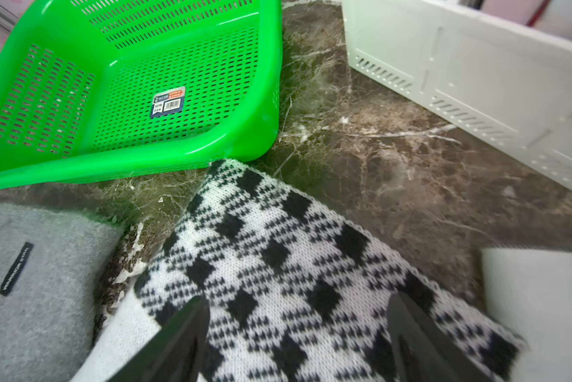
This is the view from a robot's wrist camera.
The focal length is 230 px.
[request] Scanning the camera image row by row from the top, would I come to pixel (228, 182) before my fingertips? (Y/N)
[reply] Y.
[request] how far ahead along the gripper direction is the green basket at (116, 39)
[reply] The green basket at (116, 39): 331 mm.
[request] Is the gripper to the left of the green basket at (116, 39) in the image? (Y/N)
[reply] N
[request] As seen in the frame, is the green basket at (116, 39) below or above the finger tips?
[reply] The green basket at (116, 39) appears above the finger tips in the frame.
